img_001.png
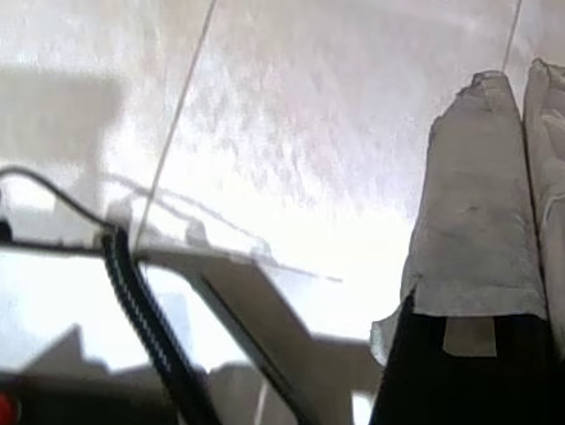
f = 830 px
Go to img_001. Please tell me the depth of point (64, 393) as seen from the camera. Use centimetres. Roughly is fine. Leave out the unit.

68

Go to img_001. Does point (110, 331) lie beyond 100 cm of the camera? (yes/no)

No

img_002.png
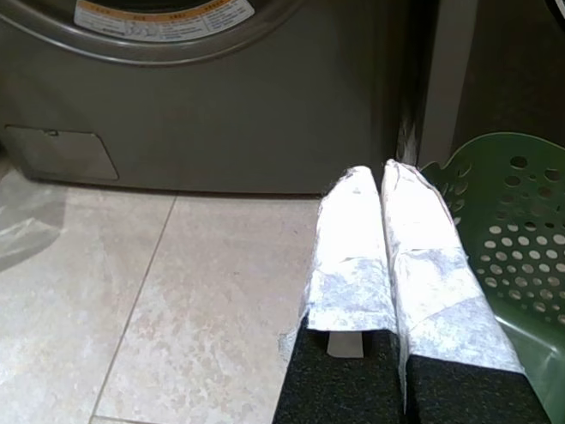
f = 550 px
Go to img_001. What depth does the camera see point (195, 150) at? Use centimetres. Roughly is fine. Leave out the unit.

95

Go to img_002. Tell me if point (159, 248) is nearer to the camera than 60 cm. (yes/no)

No

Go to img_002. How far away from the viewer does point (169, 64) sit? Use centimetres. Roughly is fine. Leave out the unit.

76

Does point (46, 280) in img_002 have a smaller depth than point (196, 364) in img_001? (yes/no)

No

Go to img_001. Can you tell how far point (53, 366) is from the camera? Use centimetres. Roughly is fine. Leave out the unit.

69

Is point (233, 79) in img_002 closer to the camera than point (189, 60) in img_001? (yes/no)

Yes

